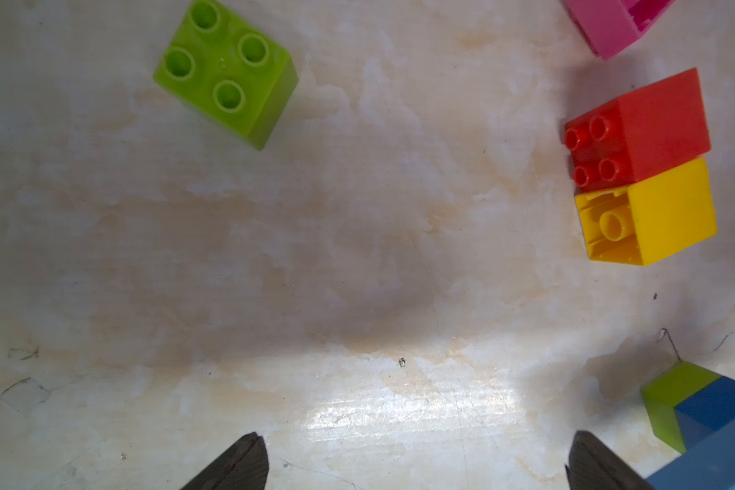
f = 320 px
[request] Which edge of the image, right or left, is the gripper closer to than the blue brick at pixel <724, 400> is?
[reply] left
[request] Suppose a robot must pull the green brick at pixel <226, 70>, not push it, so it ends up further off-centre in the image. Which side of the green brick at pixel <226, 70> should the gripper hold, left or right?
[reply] left
